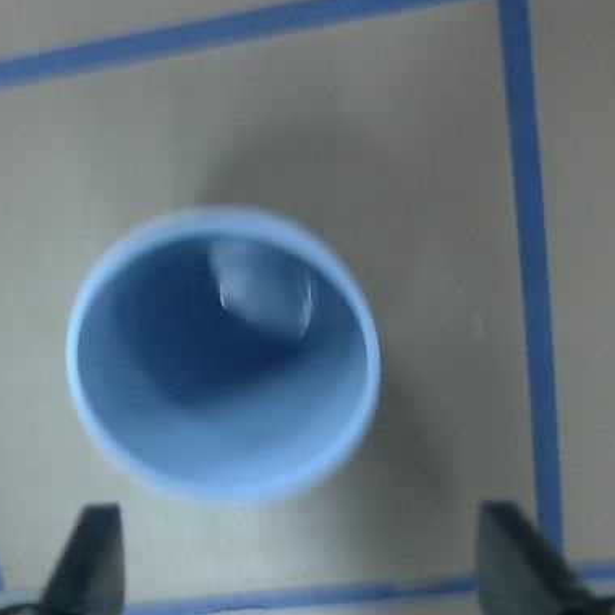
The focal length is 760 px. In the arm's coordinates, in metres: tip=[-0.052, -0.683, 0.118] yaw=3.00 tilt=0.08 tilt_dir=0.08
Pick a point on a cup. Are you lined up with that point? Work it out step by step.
Cup: pixel (224, 353)
Going straight down, the gripper lands at: (311, 392)
Error right in the image ~ -0.031 m
Error up in the image ~ 0.013 m
Image right, in the arm's axes = (cos(yaw), sin(yaw)) = (cos(3.00), sin(3.00)) = (-0.990, 0.141)
Image up, in the arm's axes = (-sin(yaw), cos(yaw)) = (-0.141, -0.990)
Move = error right * image right + error up * image up = -0.031 * (-0.990, 0.141) + 0.013 * (-0.141, -0.990) = (0.029, -0.017) m
Goal = tip + move = (-0.052, -0.683) + (0.029, -0.017) = (-0.023, -0.700) m
Length of the move = sqrt(0.029**2 + (-0.017)**2) = 0.034 m
Lined up (within 0.02 m)? 0.034 >= 0.02, so no
